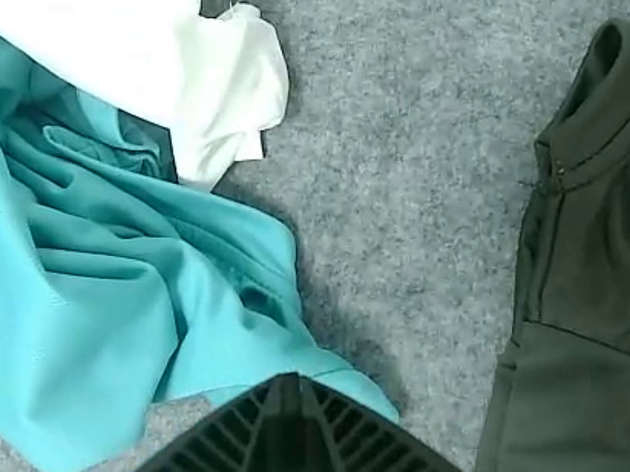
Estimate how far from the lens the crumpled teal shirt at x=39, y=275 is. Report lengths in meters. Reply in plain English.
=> The range from the camera to the crumpled teal shirt at x=39, y=275 is 0.207 meters.
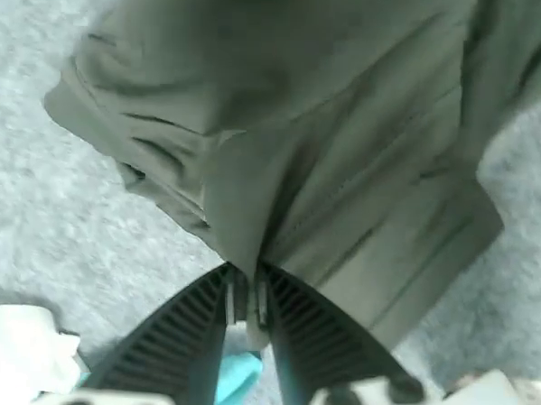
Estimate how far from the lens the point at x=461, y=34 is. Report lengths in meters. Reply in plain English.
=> The range from the camera to the point at x=461, y=34 is 0.176 meters.
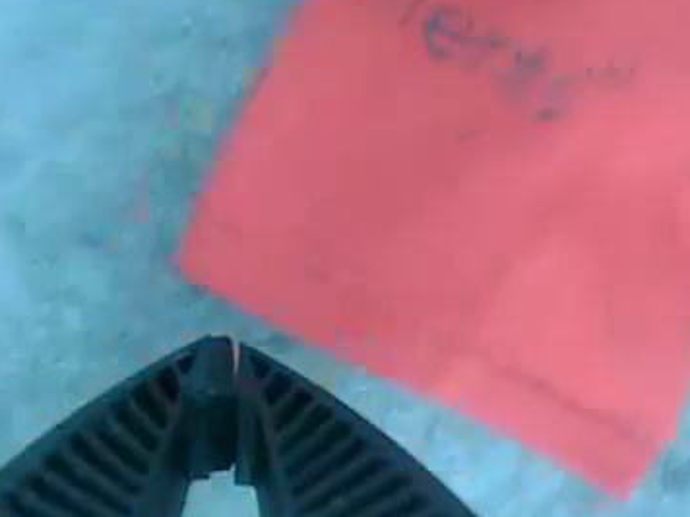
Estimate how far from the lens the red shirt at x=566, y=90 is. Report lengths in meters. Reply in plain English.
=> The range from the camera to the red shirt at x=566, y=90 is 0.225 meters.
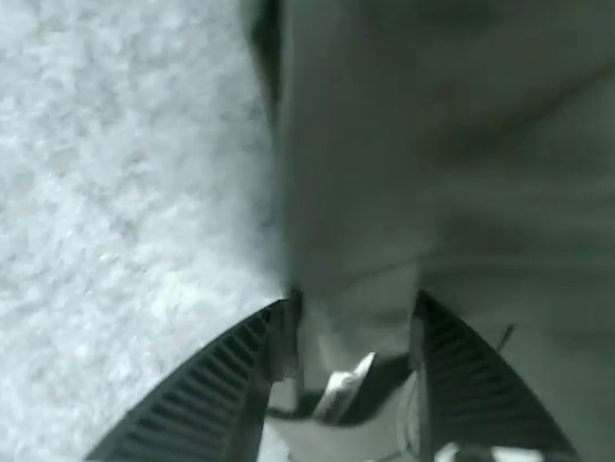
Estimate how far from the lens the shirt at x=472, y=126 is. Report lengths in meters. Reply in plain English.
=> The range from the camera to the shirt at x=472, y=126 is 0.105 meters.
